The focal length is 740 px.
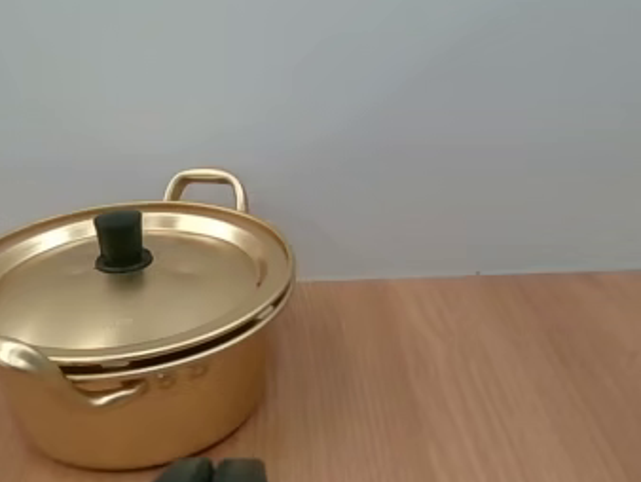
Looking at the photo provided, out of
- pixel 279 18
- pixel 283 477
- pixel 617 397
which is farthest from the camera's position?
pixel 279 18

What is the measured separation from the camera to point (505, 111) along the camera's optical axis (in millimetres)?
462

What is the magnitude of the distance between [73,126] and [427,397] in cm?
26.8

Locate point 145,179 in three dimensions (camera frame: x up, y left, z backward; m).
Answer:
(0.039, 0.112, -0.472)

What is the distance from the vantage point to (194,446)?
0.332 m

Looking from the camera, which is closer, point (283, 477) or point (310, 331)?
point (283, 477)

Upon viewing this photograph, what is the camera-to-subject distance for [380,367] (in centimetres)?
40.4

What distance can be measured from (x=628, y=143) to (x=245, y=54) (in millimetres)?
244

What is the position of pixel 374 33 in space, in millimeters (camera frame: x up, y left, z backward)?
(119, -31, -440)

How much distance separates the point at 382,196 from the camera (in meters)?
0.483

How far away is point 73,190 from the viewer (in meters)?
0.473

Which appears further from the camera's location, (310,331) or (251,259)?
(310,331)

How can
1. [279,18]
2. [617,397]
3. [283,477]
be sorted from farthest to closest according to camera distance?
[279,18] > [617,397] > [283,477]

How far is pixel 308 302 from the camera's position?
47.4 centimetres

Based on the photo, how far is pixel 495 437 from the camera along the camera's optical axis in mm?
348

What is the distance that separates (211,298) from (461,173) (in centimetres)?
21.6

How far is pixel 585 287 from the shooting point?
19.12 inches

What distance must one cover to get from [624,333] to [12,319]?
1.092 feet

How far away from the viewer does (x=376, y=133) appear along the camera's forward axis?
0.465 metres

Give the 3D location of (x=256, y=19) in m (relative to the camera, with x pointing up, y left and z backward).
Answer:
(0.126, 0.037, -0.434)

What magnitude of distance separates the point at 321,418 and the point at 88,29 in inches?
10.19

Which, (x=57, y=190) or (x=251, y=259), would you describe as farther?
(x=57, y=190)

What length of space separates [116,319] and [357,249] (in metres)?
0.224
